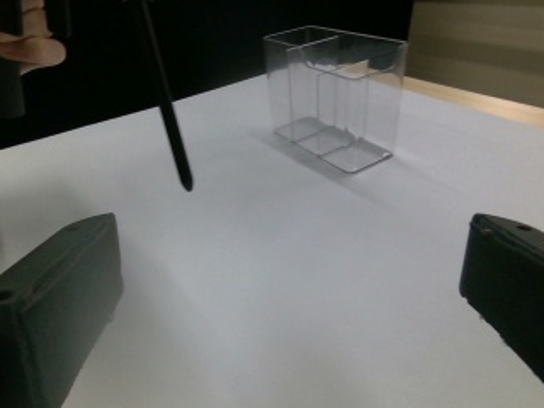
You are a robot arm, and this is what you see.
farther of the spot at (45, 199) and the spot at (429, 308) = spot at (45, 199)
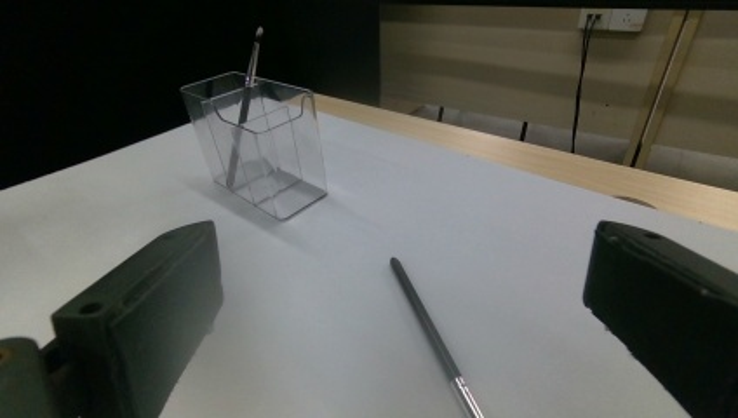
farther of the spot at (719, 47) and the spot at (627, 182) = spot at (719, 47)
